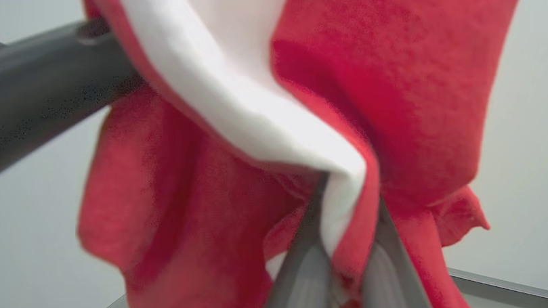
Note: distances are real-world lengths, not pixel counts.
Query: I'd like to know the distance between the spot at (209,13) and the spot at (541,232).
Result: 27.8 inches
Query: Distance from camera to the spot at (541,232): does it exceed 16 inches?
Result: Yes
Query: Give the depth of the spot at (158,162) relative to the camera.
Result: 3.7 inches
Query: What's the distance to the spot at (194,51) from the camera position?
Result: 2.7 inches
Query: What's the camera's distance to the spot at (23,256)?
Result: 24.6 inches
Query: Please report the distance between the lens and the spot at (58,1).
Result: 24.2 inches
